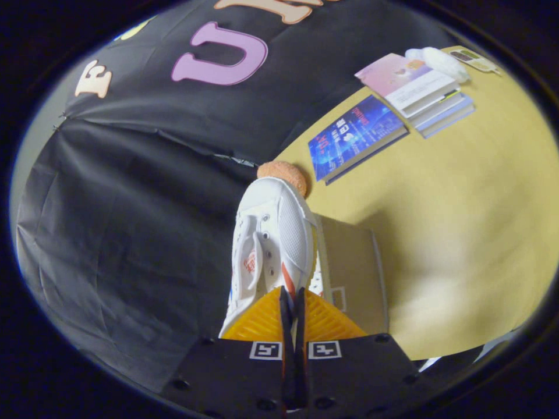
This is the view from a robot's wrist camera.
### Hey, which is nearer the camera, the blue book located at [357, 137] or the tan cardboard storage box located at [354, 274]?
the tan cardboard storage box

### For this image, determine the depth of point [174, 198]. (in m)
0.637 m

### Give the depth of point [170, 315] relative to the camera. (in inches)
18.3 in

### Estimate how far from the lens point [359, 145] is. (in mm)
375 mm

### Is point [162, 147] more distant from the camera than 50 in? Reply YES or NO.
NO

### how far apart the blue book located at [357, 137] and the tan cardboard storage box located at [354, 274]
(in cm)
34.2 cm

